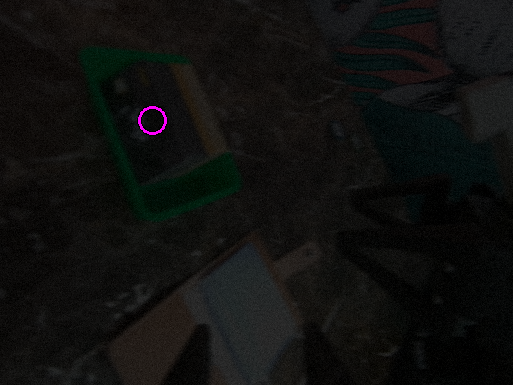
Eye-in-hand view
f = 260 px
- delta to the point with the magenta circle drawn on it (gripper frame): 78 millimetres to the left; 40 millimetres up; 146 millimetres forward
